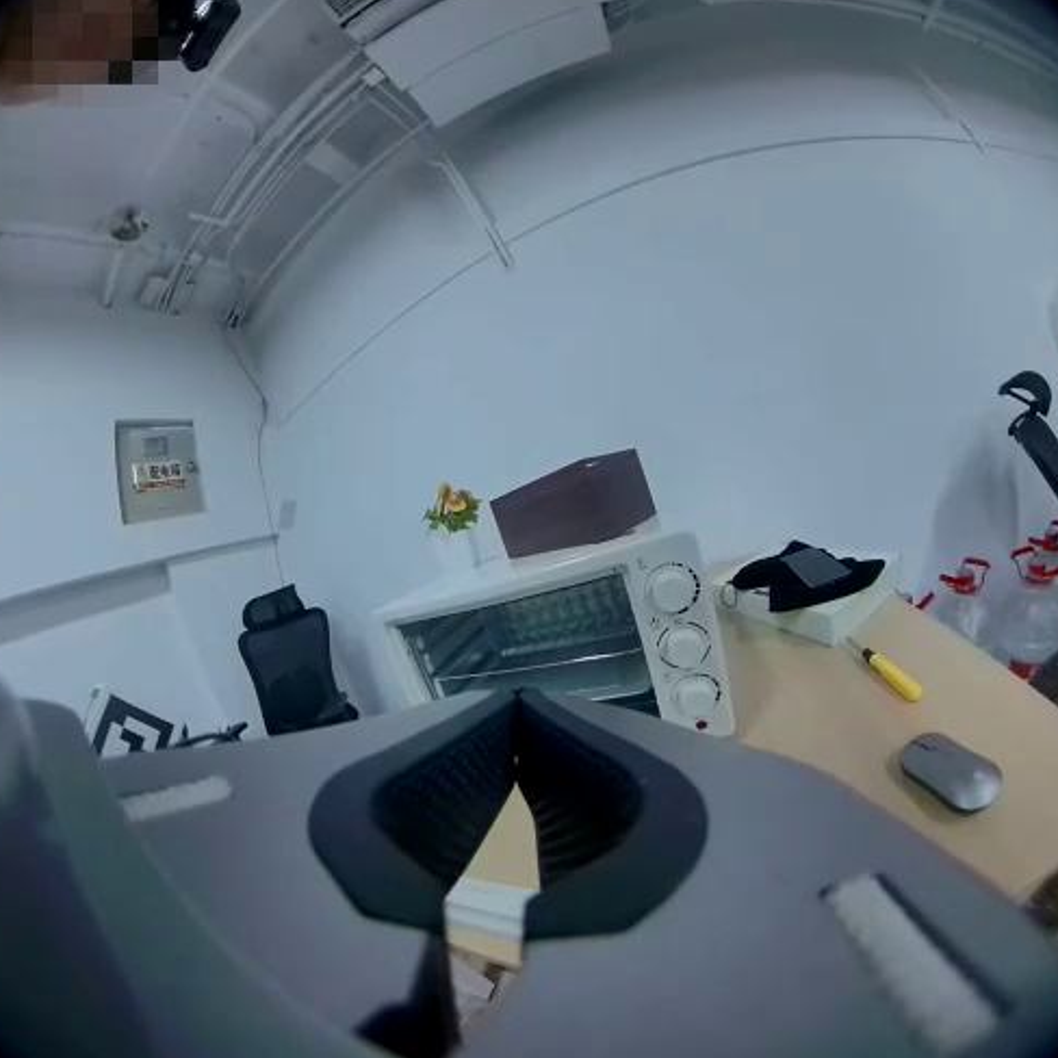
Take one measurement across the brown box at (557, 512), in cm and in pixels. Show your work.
Actual size ≈ 22.2 cm
Edge pixels: (499, 532), (645, 483)
Apparent size = sqrt((645 - 499)^2 + (532 - 483)^2) = 154 px
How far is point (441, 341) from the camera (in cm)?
120.9
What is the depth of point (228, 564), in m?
1.388
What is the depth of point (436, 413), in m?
1.265
